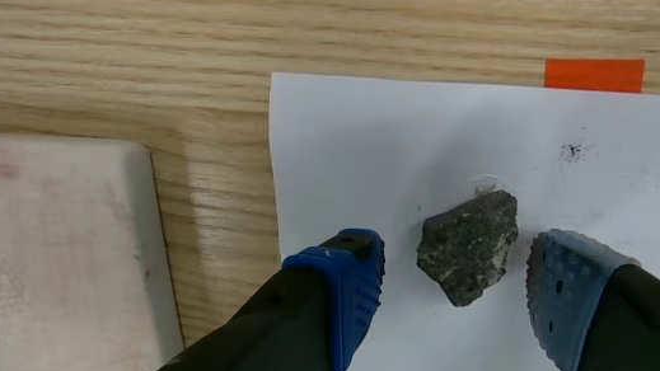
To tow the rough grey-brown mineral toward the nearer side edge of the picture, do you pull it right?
yes
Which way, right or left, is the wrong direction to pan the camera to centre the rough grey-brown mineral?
left
